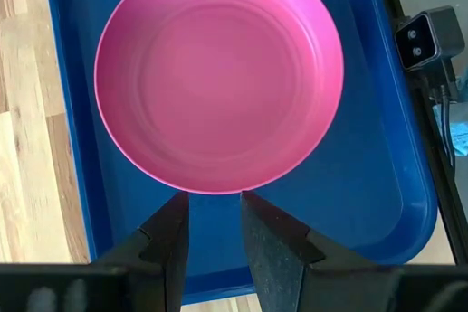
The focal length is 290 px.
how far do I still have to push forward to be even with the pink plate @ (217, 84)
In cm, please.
Close to 24.6 cm.
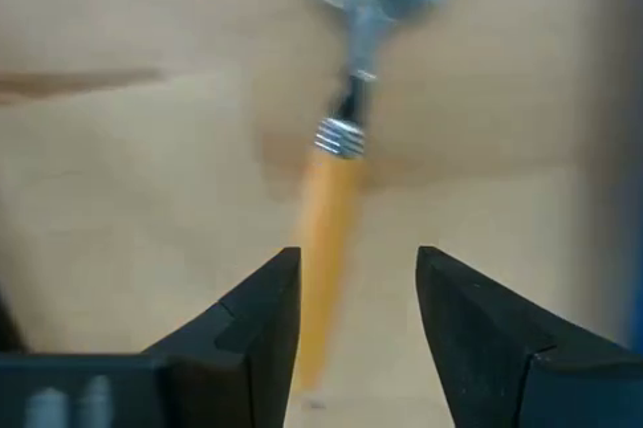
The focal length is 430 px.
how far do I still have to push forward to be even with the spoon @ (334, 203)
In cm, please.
Close to 3.3 cm.
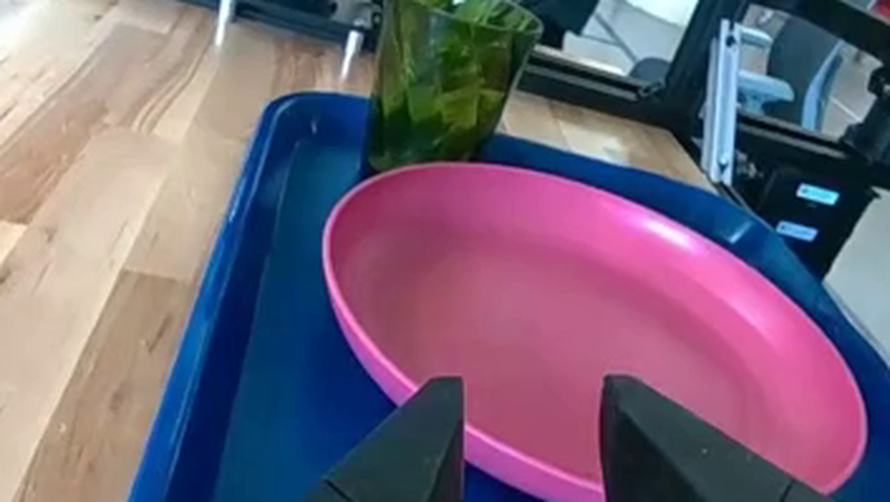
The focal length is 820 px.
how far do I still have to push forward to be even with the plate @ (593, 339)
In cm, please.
Close to 28.1 cm.
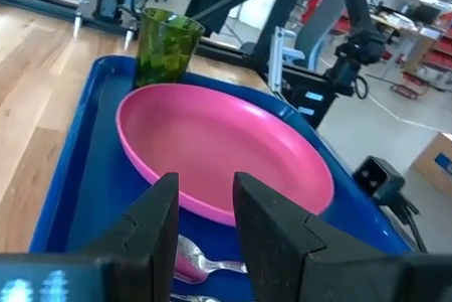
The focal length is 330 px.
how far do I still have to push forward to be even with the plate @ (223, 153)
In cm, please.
Close to 28.1 cm.
